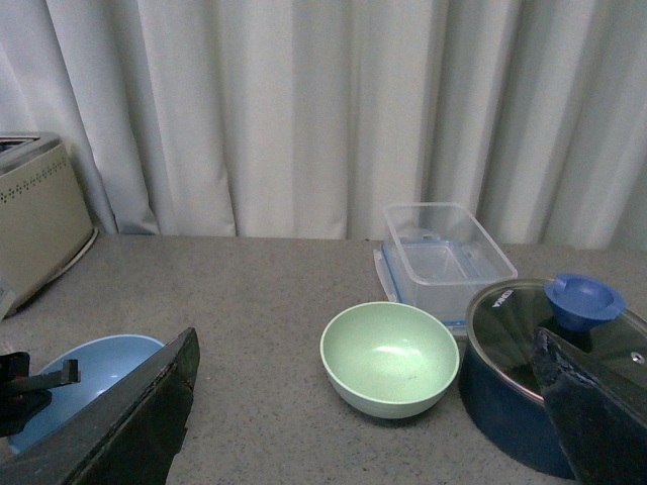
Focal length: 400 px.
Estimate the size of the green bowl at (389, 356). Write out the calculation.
Physical span ≈ 12.8 cm
Edge pixels: (322, 360), (459, 360)
Span in the image = 459 − 322 = 137 px
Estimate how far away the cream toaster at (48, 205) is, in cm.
57.8
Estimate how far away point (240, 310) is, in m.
0.530
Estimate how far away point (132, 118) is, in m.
0.609
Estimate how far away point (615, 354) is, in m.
0.348
